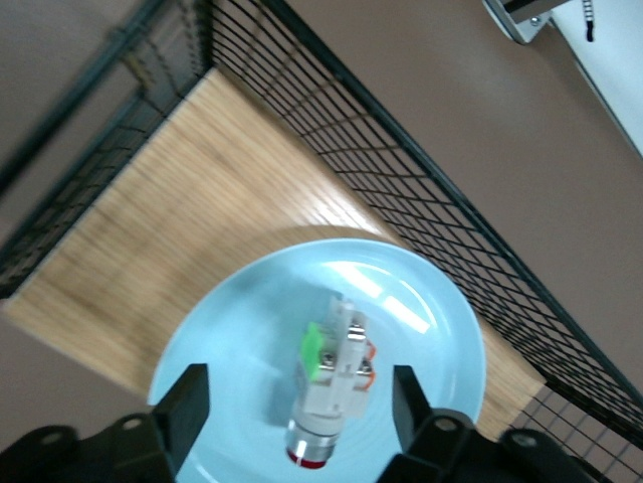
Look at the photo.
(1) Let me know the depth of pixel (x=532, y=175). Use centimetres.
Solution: Depth: 41.3 centimetres.
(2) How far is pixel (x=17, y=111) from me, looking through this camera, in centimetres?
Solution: 29.0 centimetres, roughly.
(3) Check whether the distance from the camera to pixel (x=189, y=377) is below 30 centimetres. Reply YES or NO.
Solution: YES
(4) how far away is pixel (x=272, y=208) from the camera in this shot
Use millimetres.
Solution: 193 millimetres.
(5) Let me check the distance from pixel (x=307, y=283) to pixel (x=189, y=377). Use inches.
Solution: Roughly 3.1 inches in a straight line.
